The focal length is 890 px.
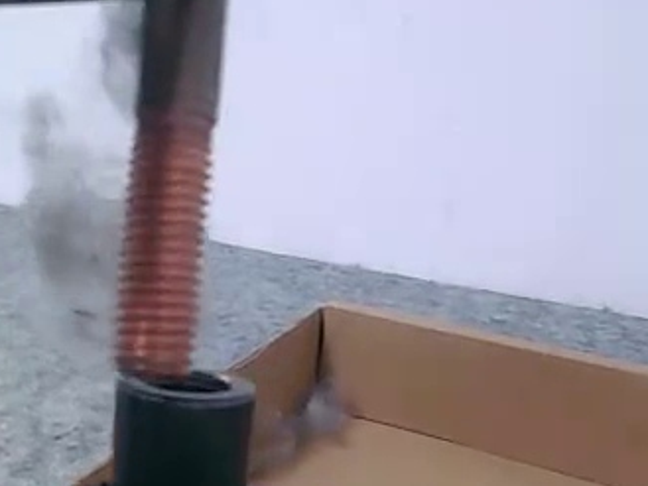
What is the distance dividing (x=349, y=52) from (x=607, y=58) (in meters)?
0.115

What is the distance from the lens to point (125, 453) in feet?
0.349

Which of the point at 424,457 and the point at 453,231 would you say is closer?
the point at 424,457

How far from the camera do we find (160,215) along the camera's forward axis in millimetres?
96

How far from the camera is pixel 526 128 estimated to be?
1.374 feet

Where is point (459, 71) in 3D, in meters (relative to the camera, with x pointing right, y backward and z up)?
(0.061, -0.423, 0.077)

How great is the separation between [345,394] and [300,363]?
0.086 feet

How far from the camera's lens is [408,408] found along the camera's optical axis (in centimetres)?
31.1

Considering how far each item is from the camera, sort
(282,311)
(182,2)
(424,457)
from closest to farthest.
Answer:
(182,2) < (424,457) < (282,311)

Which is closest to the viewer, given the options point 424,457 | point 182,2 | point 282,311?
point 182,2

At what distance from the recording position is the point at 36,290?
420mm

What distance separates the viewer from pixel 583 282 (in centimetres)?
42.8

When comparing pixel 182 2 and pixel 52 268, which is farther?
pixel 52 268

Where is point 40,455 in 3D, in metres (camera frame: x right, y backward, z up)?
(-0.095, -0.285, -0.071)

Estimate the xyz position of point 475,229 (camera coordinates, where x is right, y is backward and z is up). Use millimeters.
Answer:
(72, -440, 6)

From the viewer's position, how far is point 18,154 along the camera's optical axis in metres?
0.537

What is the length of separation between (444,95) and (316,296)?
0.361ft

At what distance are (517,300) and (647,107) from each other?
10.1cm

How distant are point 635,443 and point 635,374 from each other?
0.023 meters

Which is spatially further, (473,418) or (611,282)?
(611,282)

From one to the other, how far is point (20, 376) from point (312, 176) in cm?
19.2

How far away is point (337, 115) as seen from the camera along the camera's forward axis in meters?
0.451

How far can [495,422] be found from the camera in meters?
0.300
